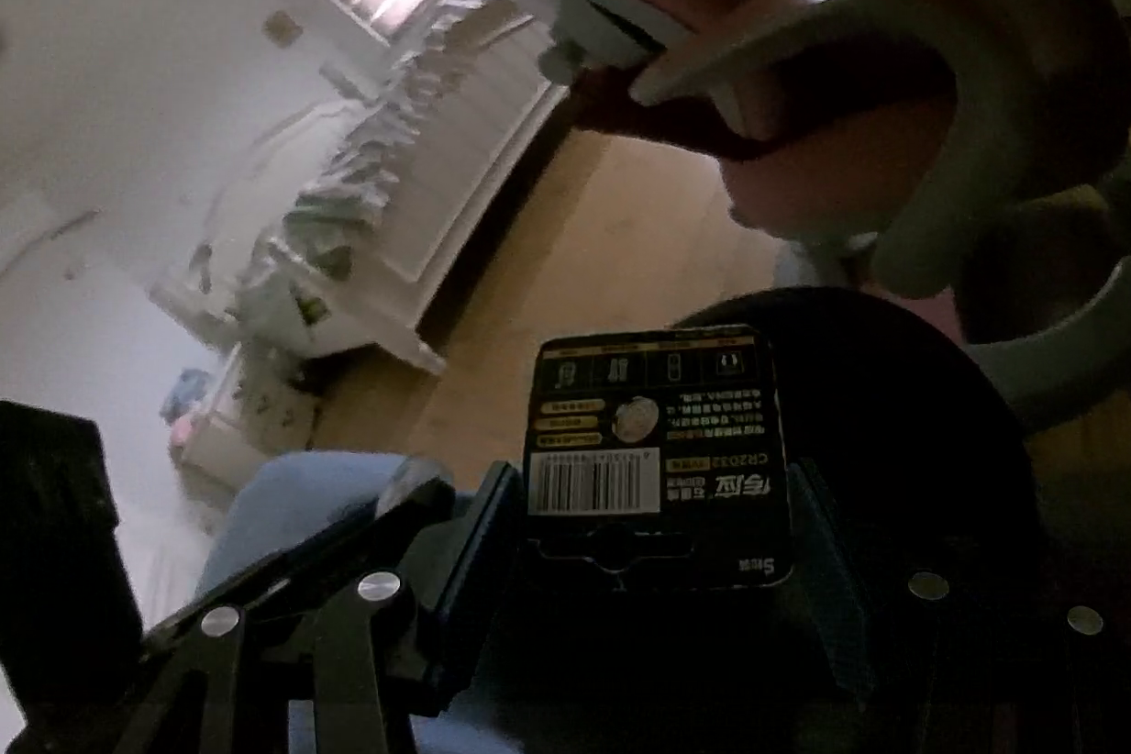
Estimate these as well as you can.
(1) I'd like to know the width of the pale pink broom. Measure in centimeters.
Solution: not in view
